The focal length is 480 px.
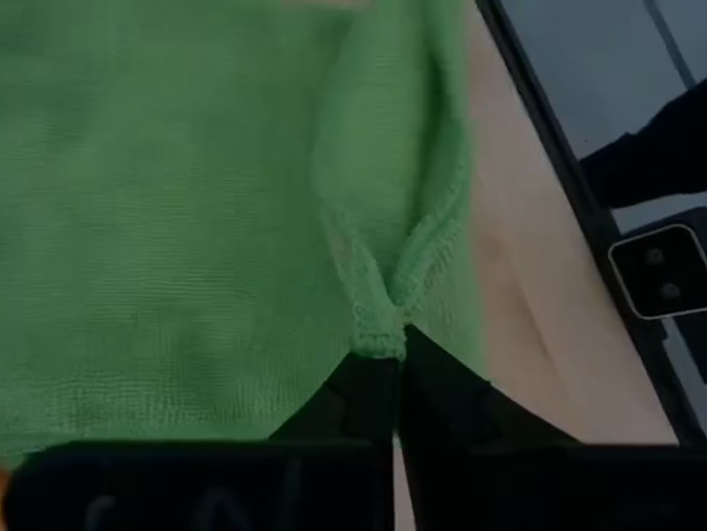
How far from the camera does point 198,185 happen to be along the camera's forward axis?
0.181 meters

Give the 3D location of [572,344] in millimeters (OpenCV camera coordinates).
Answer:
(109, 39, 237)

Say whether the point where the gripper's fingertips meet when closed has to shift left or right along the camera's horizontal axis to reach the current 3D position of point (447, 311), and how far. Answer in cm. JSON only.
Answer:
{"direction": "right", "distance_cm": 3.1}

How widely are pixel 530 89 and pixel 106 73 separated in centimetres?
21.7

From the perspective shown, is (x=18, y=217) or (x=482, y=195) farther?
(x=482, y=195)

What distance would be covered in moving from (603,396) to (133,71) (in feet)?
0.847

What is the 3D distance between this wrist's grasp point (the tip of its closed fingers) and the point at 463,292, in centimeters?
11.7

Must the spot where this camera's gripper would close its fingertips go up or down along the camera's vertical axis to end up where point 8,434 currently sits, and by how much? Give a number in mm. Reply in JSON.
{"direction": "down", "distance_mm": 30}

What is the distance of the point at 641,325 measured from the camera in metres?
0.248

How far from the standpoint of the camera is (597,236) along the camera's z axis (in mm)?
257

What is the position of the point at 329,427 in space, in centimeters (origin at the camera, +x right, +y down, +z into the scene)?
(-0.3, 2.1, 6.1)

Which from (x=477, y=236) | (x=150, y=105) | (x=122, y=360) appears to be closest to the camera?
(x=122, y=360)

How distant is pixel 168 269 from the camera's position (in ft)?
0.551

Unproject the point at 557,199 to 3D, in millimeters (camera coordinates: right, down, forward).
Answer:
(111, -35, 258)

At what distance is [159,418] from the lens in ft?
0.509

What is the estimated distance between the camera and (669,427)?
0.810 feet

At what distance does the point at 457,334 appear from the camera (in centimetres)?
21.1

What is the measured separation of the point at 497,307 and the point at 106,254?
6.56 inches

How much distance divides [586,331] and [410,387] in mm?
193

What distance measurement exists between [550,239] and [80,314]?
215mm

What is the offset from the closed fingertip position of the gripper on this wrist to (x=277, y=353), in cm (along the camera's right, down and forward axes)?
(-3.8, 1.2, 6.4)

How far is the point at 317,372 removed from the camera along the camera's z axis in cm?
17.5

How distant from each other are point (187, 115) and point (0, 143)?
0.063m

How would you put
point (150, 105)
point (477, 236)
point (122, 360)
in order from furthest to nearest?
point (477, 236)
point (150, 105)
point (122, 360)

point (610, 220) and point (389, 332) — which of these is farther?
point (610, 220)

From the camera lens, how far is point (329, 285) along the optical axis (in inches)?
7.28

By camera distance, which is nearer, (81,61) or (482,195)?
(81,61)
